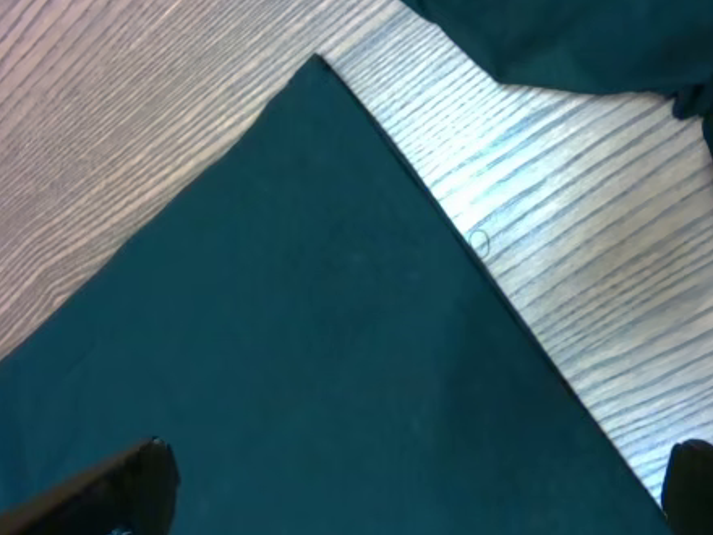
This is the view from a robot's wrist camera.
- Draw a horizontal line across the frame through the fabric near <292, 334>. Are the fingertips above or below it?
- Below.
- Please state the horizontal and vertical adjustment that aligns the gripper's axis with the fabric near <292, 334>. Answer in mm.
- 76 millimeters left / 89 millimeters down.
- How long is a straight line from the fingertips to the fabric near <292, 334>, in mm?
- Roughly 226 millimeters.
